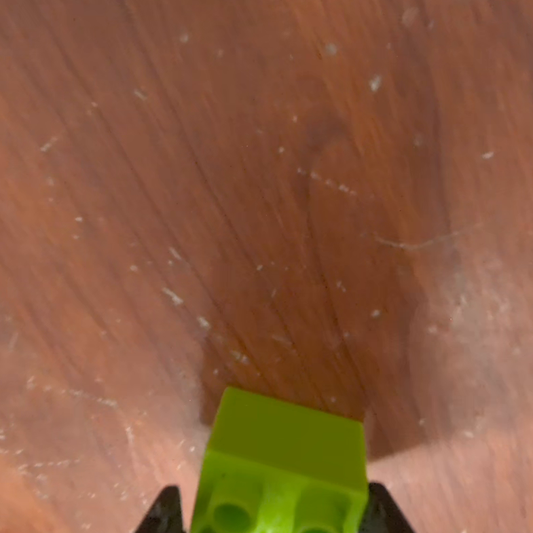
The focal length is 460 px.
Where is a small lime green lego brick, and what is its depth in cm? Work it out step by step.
Position in the image: (284, 479)
Edges: (198, 486), (357, 529)
Size in pixels = √((357 − 198)² + (529 − 486)²) = 165 px
Real size ≈ 3.2 cm
Depth = focal length × real size ÷ size in pixels = 460 × 3.2 ÷ 165 = 8.9 cm
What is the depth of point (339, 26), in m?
0.080
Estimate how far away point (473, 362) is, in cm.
9.9
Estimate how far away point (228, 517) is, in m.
0.088
